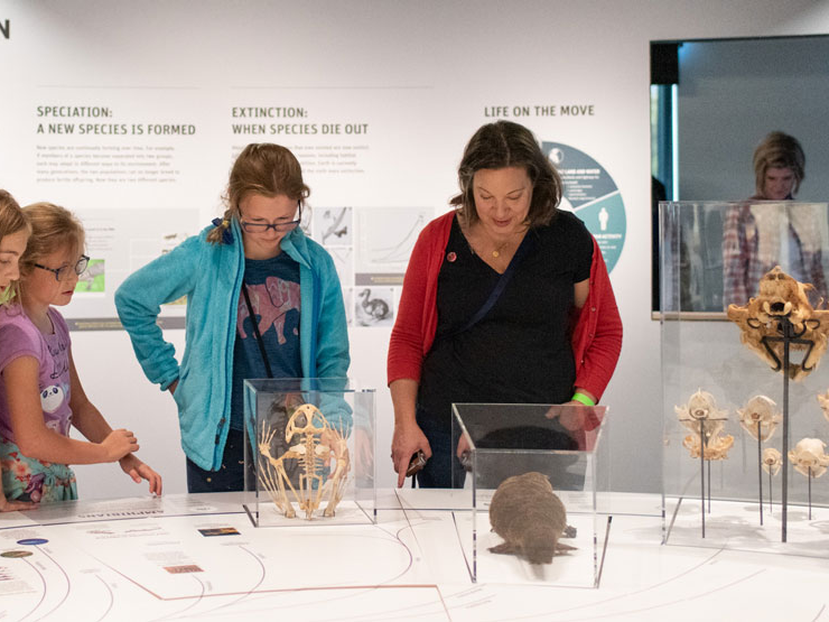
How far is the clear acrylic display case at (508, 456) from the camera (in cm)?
177.1
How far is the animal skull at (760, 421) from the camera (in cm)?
205.1
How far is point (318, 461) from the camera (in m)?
2.20
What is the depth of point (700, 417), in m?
2.08
